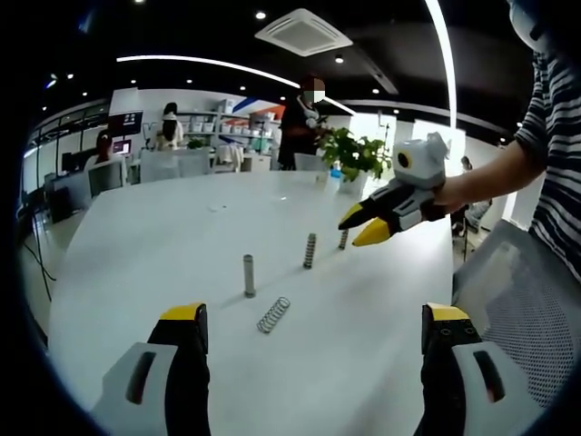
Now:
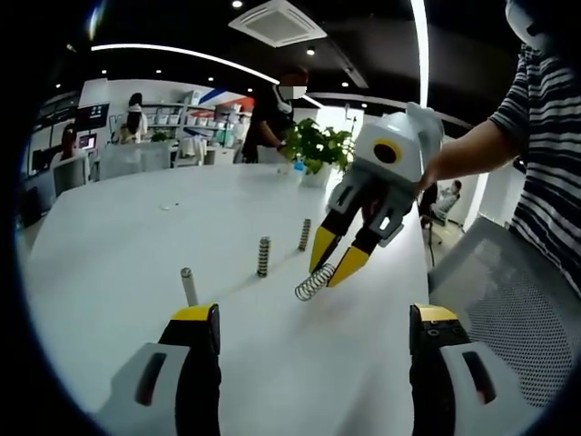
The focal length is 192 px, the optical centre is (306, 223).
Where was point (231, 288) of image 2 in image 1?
[280, 277]
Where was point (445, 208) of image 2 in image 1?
[478, 215]
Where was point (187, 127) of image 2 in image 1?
[222, 135]
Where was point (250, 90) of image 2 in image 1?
[282, 98]
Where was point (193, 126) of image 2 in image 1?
[228, 134]
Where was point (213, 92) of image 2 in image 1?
[246, 100]
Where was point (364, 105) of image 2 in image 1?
[396, 111]
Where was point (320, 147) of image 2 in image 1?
[356, 156]
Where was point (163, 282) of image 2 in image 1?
[218, 271]
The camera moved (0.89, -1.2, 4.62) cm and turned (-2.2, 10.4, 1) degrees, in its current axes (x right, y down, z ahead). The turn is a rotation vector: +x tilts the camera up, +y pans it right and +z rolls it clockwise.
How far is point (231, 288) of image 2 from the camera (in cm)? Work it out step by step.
Match in image 1: (280, 277)
Lens distortion: too large to triangulate
Depth by eye ~ 22.2 cm
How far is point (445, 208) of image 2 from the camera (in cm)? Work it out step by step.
Match in image 1: (478, 215)
Lens distortion: too large to triangulate
Depth by eye ~ 282.1 cm
